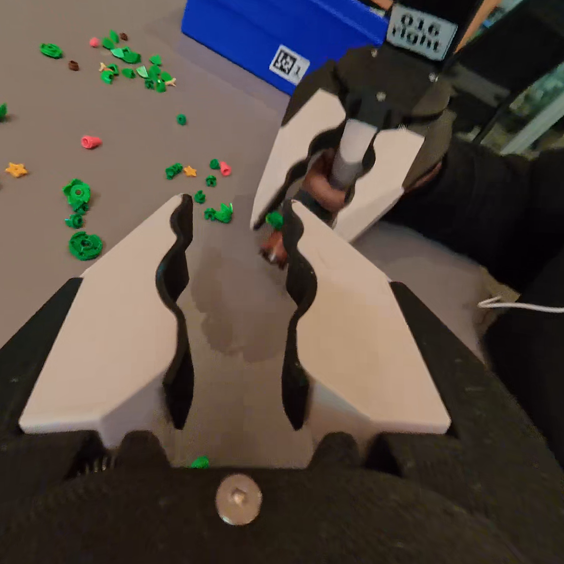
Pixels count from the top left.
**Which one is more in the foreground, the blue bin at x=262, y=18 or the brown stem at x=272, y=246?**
the brown stem

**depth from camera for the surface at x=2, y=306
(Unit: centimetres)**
roughly 15.4 centimetres

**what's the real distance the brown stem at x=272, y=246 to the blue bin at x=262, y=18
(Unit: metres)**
roughly 0.340 metres

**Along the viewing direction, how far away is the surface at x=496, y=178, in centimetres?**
roughly 38.9 centimetres

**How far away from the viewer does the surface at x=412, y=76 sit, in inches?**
roughly 9.3 inches

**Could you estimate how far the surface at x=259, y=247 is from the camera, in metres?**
roughly 0.262 metres

